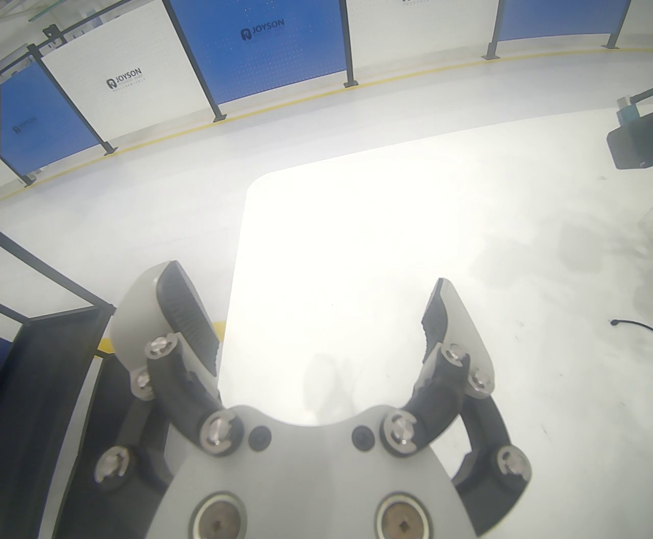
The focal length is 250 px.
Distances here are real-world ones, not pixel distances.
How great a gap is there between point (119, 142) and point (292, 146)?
7.370 feet

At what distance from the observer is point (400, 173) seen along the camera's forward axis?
0.39 metres

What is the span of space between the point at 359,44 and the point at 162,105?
81.12 inches

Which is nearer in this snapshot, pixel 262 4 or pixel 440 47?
pixel 262 4

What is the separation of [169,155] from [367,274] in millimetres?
2661

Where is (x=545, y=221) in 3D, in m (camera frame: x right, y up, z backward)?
(0.278, 0.058, -0.282)

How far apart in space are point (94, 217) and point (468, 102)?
3.12m

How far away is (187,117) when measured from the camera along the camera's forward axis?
253.4cm

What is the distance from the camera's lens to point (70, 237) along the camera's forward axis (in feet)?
5.86

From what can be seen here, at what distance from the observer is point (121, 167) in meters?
2.34

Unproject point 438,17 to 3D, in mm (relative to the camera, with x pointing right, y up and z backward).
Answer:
(1109, 2300, -2030)

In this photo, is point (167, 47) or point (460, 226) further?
point (167, 47)

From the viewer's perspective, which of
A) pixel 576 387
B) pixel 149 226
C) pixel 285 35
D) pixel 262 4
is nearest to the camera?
pixel 576 387

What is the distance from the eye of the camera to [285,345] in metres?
0.26

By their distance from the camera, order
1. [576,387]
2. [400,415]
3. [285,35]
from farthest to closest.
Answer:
[285,35] → [576,387] → [400,415]

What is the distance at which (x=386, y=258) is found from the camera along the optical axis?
11.80 inches

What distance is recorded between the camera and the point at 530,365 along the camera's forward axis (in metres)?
0.20

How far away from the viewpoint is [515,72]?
201.5 cm

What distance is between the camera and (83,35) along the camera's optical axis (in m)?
1.83

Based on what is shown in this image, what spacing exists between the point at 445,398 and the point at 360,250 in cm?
25.3

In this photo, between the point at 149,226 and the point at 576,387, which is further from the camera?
the point at 149,226

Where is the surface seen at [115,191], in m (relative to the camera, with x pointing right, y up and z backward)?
(-1.765, 0.680, -2.050)

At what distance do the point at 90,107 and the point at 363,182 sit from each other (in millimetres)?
3456
